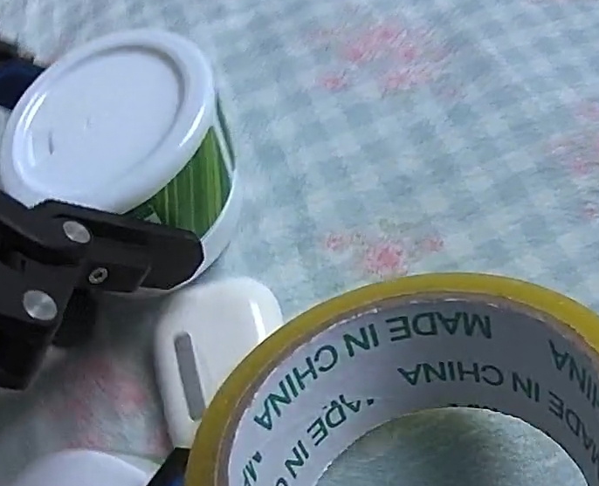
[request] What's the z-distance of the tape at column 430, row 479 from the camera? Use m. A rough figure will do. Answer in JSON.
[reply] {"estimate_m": 0.14}
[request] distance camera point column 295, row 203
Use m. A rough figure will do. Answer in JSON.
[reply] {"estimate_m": 0.19}
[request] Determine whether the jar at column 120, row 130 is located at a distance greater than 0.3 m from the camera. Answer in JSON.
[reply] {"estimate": false}
